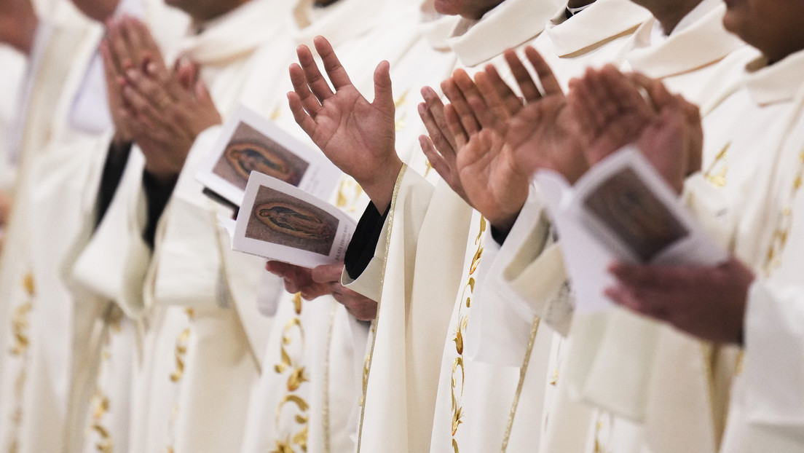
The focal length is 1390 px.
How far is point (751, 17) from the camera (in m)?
1.692
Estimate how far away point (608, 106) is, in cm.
158.0
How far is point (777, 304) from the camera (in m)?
1.495
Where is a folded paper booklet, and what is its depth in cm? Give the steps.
Pixel: (621, 223)
Opposite edges: (548, 209), (724, 250)
Size in pixels = √((724 - 548)² + (250 - 209)²) = 181 px
Real size ≈ 19.0 cm
Distance from the camera = focal length × real size / size in pixels = 1390 × 19.0 / 181 = 145.9 cm
